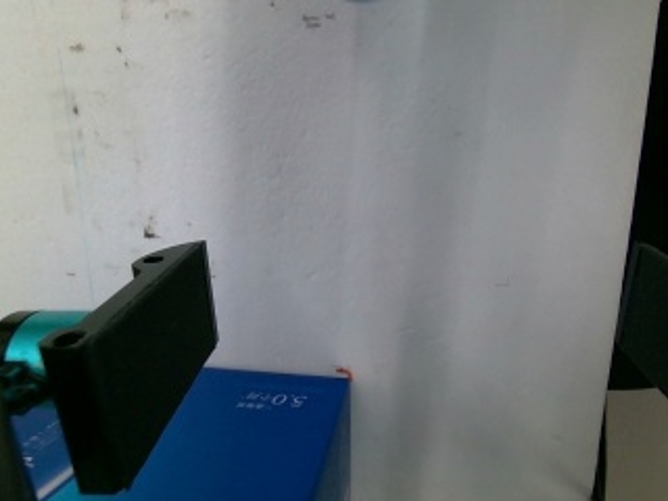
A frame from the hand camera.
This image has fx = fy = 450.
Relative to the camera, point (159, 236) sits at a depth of 0.264 meters.
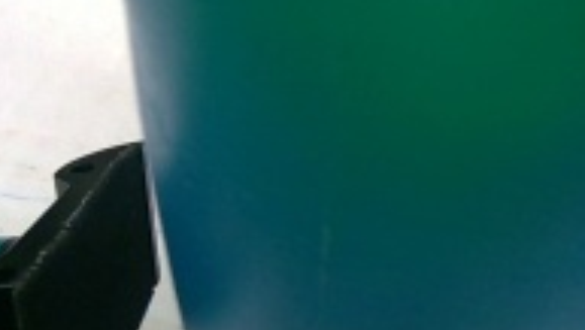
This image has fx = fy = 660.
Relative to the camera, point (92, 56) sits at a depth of 0.236 meters.
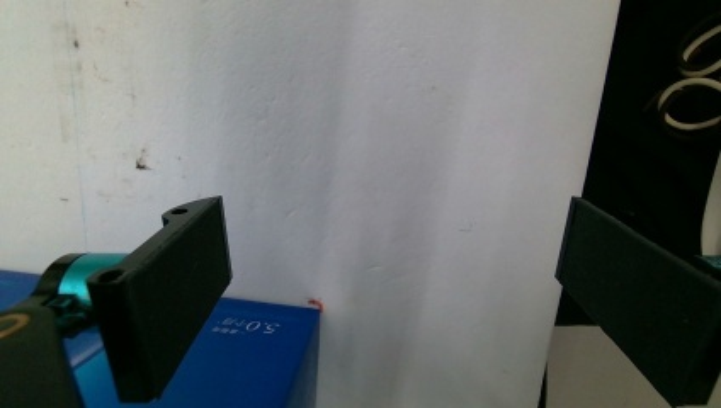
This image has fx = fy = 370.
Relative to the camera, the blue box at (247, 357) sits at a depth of 0.177 meters.
